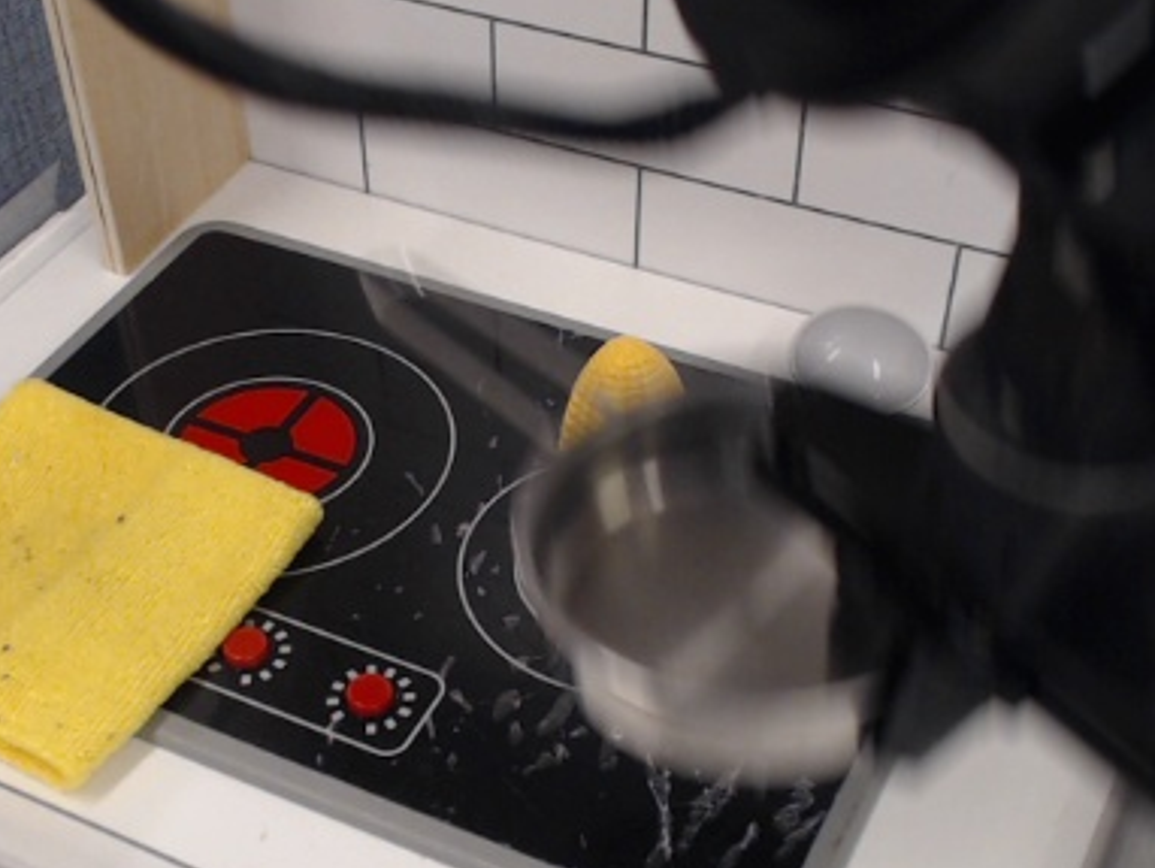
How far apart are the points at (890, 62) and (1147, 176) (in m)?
0.055
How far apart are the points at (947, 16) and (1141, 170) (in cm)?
5.4
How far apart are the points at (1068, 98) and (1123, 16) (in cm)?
1.2
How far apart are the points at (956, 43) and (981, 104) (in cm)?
3.6
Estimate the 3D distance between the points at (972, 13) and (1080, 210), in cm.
5.5
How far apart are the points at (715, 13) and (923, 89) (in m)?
0.026
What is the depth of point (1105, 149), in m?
0.200
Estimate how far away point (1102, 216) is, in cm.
21.2
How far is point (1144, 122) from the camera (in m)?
0.198
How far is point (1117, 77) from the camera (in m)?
0.197
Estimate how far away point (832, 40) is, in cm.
17.0
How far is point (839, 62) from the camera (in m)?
0.170
